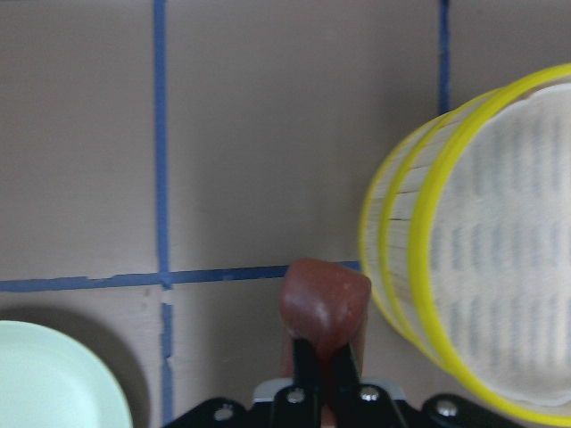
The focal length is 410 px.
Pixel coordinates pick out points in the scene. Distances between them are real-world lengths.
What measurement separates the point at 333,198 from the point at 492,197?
0.130 meters

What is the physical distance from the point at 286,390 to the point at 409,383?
29.6cm

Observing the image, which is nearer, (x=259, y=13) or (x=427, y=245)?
(x=427, y=245)

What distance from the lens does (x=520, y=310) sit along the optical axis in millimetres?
286

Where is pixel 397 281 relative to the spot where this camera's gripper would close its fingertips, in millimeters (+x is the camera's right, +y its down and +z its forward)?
(59, -14, 111)

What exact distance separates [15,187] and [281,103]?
0.232 meters

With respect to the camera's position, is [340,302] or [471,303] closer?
[340,302]

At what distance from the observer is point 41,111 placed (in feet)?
1.121

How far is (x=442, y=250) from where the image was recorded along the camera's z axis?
26.8cm

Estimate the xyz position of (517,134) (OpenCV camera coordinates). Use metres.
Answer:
(0.151, -0.053, 0.271)

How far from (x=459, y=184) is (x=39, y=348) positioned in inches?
13.66

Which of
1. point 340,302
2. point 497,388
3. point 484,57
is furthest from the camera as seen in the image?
point 484,57

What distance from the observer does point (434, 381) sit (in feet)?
1.232

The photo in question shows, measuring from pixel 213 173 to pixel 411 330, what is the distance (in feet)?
0.657

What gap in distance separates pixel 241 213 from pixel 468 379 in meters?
0.210

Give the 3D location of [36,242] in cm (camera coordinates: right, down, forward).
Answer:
(-21.0, 2.3, 34.4)

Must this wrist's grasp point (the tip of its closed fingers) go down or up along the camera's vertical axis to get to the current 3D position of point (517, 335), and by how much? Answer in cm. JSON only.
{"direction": "down", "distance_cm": 2.6}

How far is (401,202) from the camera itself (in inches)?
10.67

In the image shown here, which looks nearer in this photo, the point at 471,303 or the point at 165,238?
the point at 471,303

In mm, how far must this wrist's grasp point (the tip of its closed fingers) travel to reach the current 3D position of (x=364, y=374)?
232

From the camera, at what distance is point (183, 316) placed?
1.166 feet

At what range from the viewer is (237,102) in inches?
13.91

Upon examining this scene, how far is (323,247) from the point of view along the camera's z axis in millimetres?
364

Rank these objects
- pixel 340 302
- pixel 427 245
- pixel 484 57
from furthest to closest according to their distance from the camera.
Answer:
pixel 484 57 → pixel 427 245 → pixel 340 302

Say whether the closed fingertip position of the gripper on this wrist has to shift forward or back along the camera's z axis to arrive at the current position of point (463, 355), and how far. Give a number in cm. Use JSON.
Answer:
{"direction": "forward", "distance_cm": 10.9}

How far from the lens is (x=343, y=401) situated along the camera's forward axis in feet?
0.378

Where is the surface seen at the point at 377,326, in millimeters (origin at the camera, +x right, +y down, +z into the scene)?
(80, 99, 369)
